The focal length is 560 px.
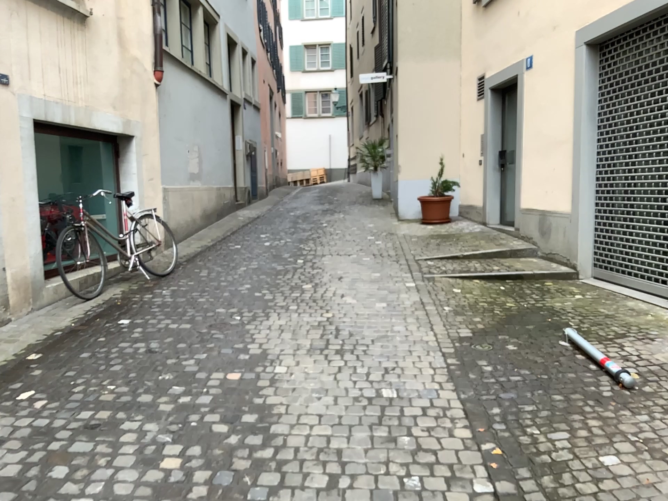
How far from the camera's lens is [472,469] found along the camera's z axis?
7.89 feet

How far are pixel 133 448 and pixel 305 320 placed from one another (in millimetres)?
1996

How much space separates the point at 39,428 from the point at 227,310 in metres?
2.05

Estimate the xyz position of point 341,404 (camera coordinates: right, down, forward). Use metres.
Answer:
(0.07, 0.83, 3.02)

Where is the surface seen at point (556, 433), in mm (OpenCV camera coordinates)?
(1073, 861, 2635)

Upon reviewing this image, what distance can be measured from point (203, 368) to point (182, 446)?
937mm

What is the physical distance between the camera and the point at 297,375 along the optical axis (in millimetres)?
3396

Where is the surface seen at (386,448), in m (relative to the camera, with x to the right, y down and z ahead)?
(0.27, 0.92, 2.59)

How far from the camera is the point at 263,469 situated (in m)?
2.44

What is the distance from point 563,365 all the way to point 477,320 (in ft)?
3.41

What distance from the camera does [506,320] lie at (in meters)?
4.39

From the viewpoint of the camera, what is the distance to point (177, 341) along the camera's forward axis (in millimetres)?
4000

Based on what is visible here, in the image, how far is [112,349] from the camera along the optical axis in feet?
12.7

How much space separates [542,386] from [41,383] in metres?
2.92

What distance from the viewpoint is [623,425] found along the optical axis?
8.73ft

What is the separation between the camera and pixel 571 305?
4.80 m

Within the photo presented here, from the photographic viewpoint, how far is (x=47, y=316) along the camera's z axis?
471 cm
